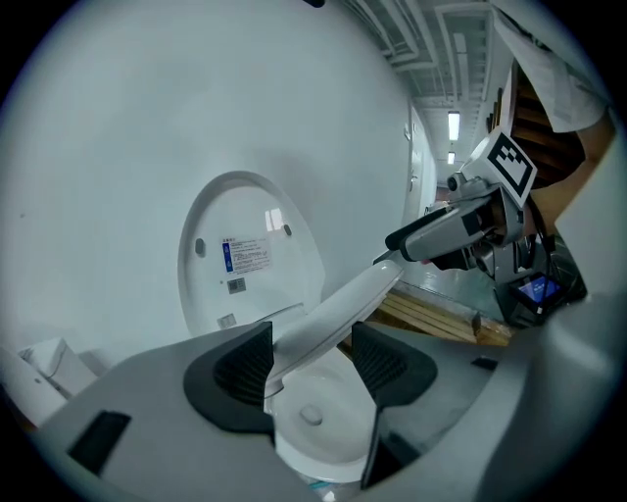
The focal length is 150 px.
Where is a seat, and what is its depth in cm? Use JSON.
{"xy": [332, 305], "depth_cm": 8.2}
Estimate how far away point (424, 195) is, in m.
2.546
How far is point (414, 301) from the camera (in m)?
1.019
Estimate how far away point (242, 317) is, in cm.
40.3
